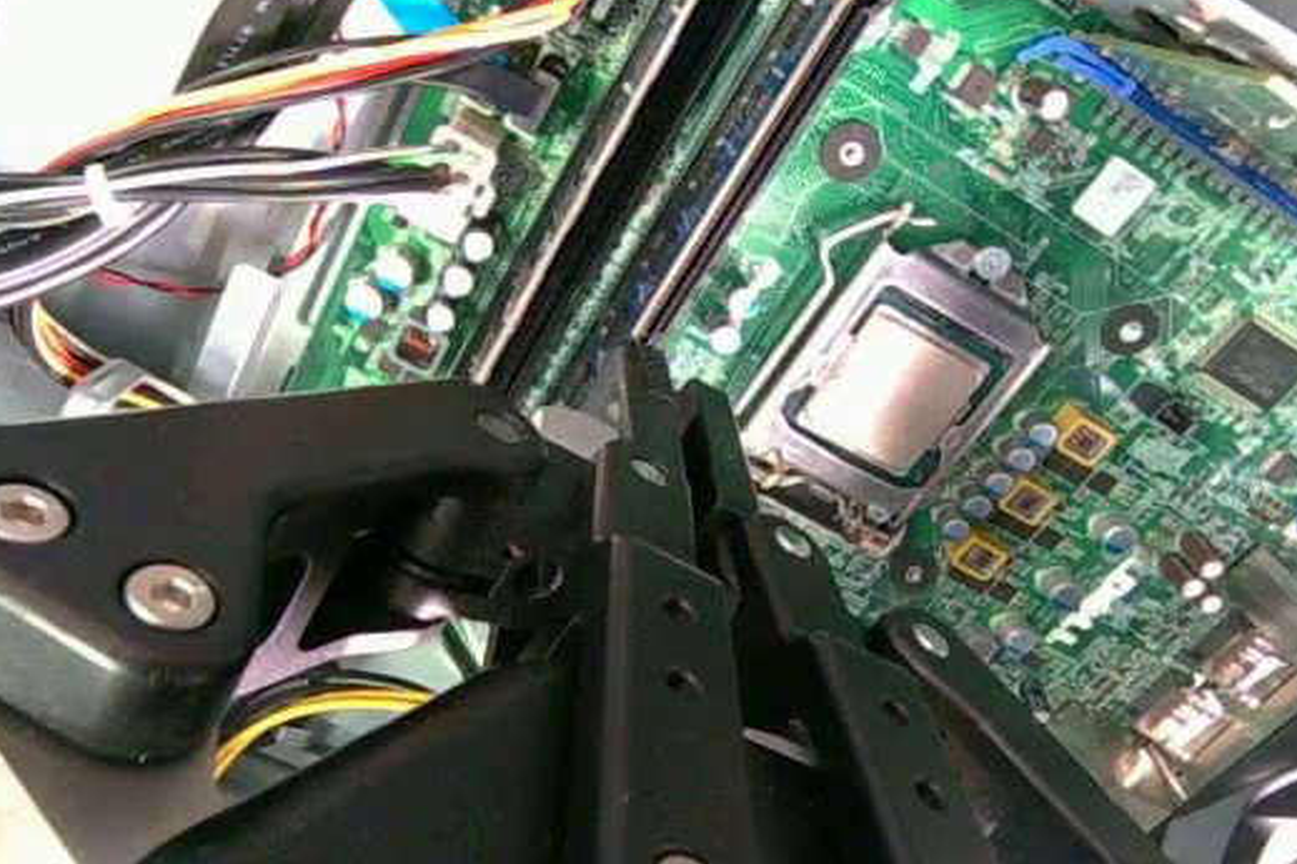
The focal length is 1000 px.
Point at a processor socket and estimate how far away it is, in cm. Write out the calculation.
Position in the image: (875, 399)
Opposite edges: (816, 484), (966, 281)
Size in pixels = sqrt((966 - 816)**2 + (484 - 281)**2) = 252 px
Actual size ~ 5.5 cm
Distance = focal length * actual size / size in pixels = 1000 * 5.5 / 252 = 21.8 cm
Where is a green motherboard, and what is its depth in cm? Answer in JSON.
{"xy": [985, 236], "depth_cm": 20.6}
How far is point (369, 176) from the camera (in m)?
0.164
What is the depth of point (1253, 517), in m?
0.236
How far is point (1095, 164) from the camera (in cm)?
19.7
